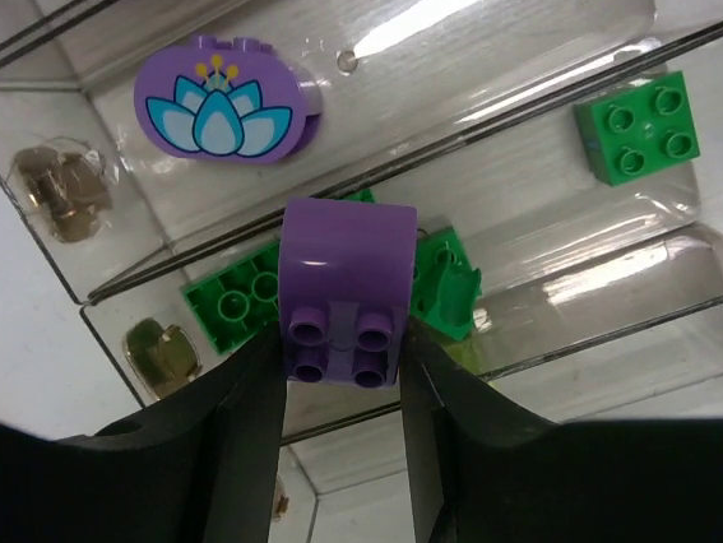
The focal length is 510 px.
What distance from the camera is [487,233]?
0.218 meters

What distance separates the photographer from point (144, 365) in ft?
0.674

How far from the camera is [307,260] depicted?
12.5 centimetres

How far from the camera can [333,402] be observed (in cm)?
24.4

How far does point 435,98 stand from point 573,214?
76 millimetres

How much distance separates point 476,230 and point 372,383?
4.01 inches

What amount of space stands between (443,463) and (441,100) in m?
0.164

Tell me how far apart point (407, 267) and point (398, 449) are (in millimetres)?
166

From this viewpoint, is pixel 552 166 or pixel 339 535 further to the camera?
pixel 339 535

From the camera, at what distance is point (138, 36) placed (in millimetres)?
203

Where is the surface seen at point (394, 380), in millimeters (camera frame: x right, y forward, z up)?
(9, 144, -31)

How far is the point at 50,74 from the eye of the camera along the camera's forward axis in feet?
0.659

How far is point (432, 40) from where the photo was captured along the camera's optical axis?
0.194 m

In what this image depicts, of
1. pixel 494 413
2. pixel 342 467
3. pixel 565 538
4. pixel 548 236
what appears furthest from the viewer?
pixel 342 467

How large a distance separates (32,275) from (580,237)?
259 mm

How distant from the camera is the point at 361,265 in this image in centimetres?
12.5

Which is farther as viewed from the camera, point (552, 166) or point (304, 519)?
point (304, 519)

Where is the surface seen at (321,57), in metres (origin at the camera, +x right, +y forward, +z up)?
(-0.016, 0.200, 0.085)

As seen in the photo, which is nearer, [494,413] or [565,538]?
[565,538]

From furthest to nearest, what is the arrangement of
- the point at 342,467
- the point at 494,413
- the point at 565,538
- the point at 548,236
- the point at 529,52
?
the point at 342,467
the point at 548,236
the point at 529,52
the point at 494,413
the point at 565,538

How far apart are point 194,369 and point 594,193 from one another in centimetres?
18.6

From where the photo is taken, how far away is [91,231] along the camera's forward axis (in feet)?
0.628

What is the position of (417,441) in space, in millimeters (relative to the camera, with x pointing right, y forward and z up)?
(11, 98, -33)
